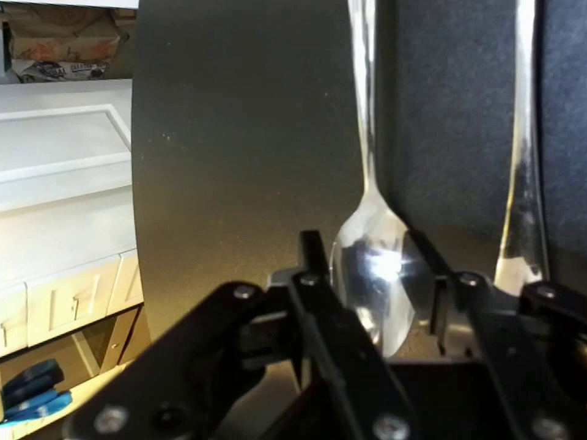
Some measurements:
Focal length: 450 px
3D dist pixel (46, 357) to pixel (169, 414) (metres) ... 2.52
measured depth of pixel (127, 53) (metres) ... 1.85
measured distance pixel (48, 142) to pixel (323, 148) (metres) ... 1.52
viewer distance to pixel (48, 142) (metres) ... 1.48
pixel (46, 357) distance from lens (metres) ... 2.20
